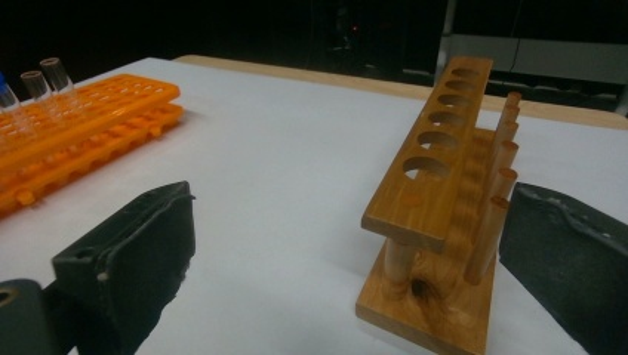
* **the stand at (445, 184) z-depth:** 0.154 m
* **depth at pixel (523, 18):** 1.547 m
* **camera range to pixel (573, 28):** 1.488 m
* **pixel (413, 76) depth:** 2.105 m
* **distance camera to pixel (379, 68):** 1.969 m
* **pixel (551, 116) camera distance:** 0.409 m
